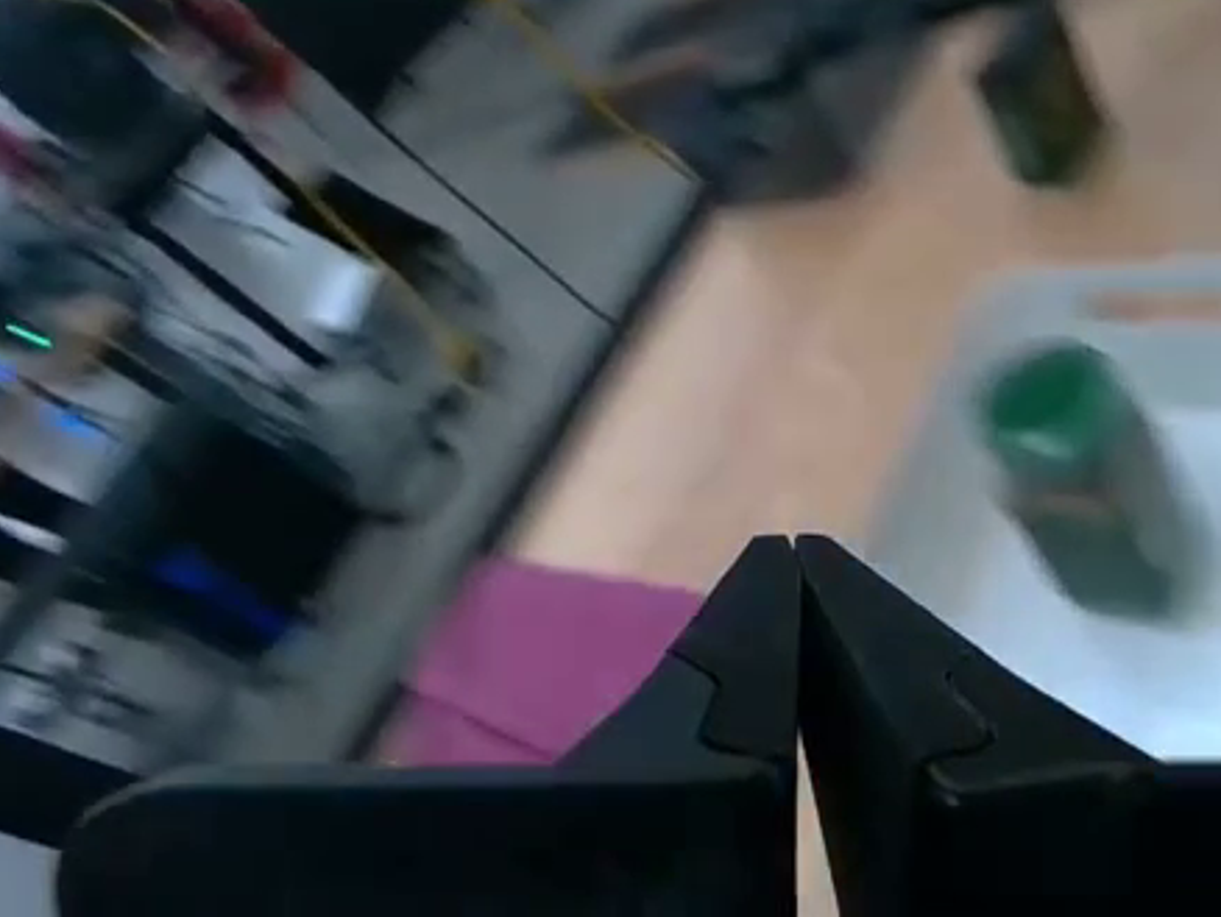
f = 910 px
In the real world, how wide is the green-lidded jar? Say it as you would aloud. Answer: five centimetres
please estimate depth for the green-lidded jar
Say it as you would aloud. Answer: twenty-seven centimetres
